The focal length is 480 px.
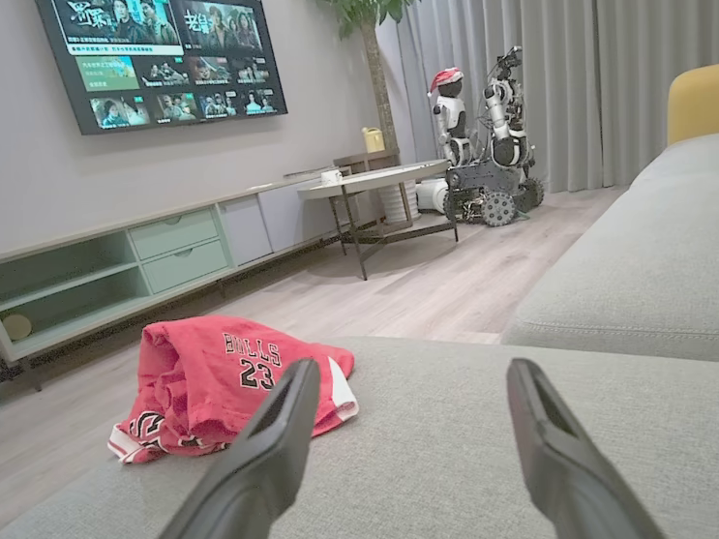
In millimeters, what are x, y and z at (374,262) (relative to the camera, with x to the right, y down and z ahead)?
(89, -33, 2618)

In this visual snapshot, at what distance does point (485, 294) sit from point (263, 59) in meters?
2.03

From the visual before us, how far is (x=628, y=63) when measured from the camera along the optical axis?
3161 millimetres

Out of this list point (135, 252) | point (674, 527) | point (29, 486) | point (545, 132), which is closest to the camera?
point (674, 527)

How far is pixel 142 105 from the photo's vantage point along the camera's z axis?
241.3cm

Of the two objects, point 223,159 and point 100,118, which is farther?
point 223,159

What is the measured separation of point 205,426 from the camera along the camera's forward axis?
1.210ft

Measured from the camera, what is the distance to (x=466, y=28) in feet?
12.38

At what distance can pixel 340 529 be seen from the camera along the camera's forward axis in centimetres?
28.7

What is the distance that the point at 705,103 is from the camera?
2268 mm

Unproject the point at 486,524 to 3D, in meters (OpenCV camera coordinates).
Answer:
(0.074, 0.149, 0.257)

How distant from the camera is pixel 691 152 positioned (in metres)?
1.73

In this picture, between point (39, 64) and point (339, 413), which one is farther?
point (39, 64)

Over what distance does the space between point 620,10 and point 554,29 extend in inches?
17.19

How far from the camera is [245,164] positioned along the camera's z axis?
2.89m

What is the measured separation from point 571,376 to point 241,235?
7.276ft

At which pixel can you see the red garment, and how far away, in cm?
[202,387], 37.7 cm

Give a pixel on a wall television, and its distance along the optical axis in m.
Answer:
[159, 49], 2.479 m

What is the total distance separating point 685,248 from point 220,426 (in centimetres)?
69.1
